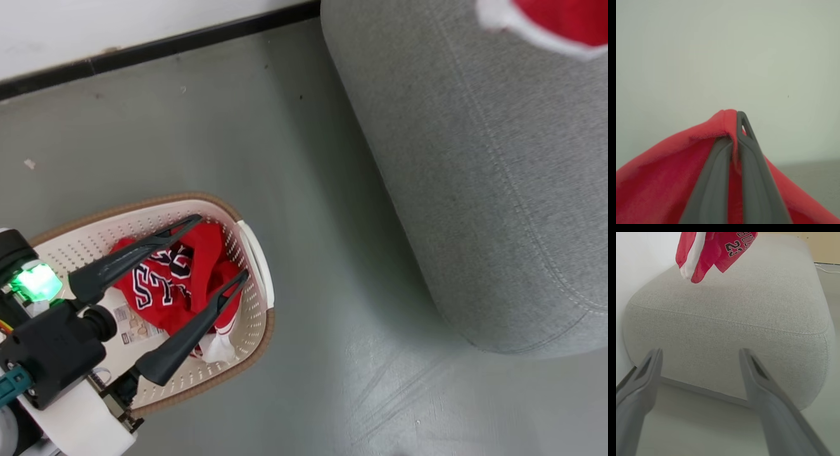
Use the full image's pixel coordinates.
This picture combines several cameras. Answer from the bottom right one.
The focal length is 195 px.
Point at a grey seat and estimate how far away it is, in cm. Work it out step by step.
Pixel: (749, 300)
Edges: (625, 309), (833, 325)
Size in pixels = √((833 - 625)² + (325 - 309)²) = 209 px
True size ≈ 52.3 cm
Depth = focal length × true size / size in pixels = 195 × 52.3 / 209 = 48.8 cm
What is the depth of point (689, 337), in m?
0.471
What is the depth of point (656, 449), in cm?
51.8
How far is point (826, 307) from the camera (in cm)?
48.1
